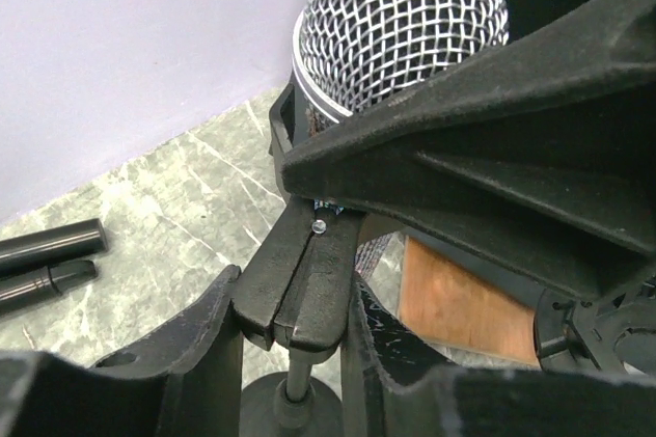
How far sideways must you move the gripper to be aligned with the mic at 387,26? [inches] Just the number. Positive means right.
0.8
